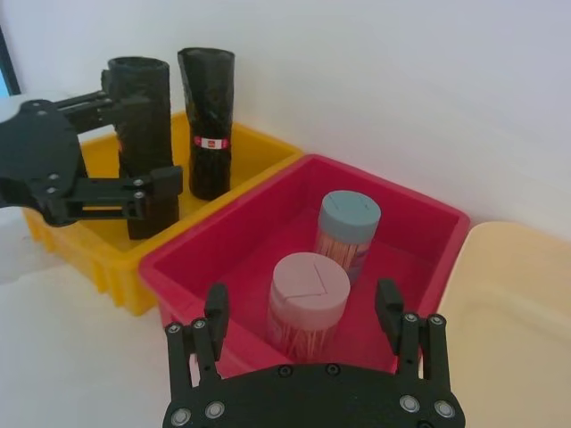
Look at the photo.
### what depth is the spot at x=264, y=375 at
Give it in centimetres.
10.7 cm.

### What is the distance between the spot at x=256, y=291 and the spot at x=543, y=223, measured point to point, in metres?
0.266 m.

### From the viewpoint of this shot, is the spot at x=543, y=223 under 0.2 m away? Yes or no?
No.

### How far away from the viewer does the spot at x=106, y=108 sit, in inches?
9.6 in.

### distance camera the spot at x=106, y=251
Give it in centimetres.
24.0 cm.

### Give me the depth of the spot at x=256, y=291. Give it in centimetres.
31.2 cm.

